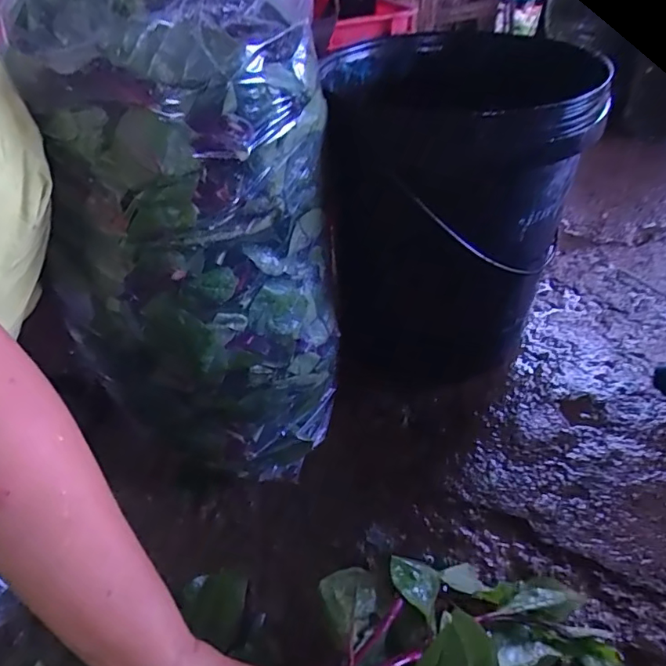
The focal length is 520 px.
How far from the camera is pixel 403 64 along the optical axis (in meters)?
0.649

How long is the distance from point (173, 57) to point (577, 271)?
713mm

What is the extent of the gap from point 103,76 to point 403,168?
27.8 cm

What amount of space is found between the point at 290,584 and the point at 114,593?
24.4 centimetres

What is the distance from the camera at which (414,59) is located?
636mm

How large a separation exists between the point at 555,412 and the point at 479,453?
0.118 meters

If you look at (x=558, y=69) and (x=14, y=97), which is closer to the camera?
(x=14, y=97)

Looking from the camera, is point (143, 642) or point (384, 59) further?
point (384, 59)

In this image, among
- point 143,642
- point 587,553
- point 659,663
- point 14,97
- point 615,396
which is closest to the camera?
point 143,642

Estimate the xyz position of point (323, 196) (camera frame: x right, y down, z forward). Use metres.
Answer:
(-0.011, -0.158, 0.597)

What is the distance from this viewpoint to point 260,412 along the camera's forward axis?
1.791ft

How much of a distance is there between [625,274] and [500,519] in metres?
0.503

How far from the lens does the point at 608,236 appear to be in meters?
0.930

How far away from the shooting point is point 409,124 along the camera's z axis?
0.471 metres

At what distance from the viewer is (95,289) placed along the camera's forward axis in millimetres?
475

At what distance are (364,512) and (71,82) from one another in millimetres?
467

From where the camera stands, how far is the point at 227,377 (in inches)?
20.05

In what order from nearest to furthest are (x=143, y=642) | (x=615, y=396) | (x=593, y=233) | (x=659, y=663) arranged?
(x=143, y=642) < (x=659, y=663) < (x=615, y=396) < (x=593, y=233)

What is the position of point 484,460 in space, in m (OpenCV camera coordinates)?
(0.172, 0.144, 0.587)

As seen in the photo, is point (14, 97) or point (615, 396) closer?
point (14, 97)

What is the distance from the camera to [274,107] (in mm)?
393

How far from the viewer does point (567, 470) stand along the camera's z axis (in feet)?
1.882

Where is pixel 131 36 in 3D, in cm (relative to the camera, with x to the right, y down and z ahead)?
(-13.9, -20.4, 35.6)
